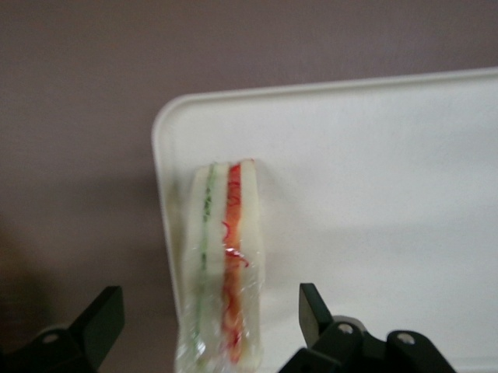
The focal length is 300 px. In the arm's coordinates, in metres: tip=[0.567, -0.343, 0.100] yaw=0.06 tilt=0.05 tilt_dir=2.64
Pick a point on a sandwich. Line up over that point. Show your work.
Sandwich: at (221, 273)
Going straight down, the gripper lands at: (233, 266)
Error right in the image ≈ -0.007 m
Error up in the image ≈ -0.004 m
Image right, in the arm's axes = (cos(yaw), sin(yaw)) = (cos(0.06), sin(0.06)) = (0.998, 0.060)
Image up, in the arm's axes = (-sin(yaw), cos(yaw)) = (-0.060, 0.998)
Move = error right · image right + error up · image up = -0.007 · (0.998, 0.060) + (-0.004) · (-0.060, 0.998) = (-0.007, -0.004) m
New position = tip + move = (0.567, -0.343) + (-0.007, -0.004) = (0.560, -0.347) m
Distance to move = √((-0.007)² + (-0.004)²) = 0.008 m
Lined up to begin with (within 0.02 m)? 0.008 < 0.02, so yes
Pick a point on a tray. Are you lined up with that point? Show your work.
Tray: at (373, 201)
Going straight down, the gripper lands at: (233, 266)
Error right in the image ≈ 0.112 m
Error up in the image ≈ 0.029 m
Image right, in the arm's axes = (cos(yaw), sin(yaw)) = (cos(0.06), sin(0.06)) = (0.998, 0.060)
Image up, in the arm's axes = (-sin(yaw), cos(yaw)) = (-0.060, 0.998)
Move = error right · image right + error up · image up = 0.112 · (0.998, 0.060) + 0.029 · (-0.060, 0.998) = (0.110, 0.036) m
New position = tip + move = (0.567, -0.343) + (0.110, 0.036) = (0.677, -0.307) m
Distance to move = √(0.110² + 0.036²) = 0.116 m
Lined up (within 0.02 m)? 0.116 ≥ 0.02, so no
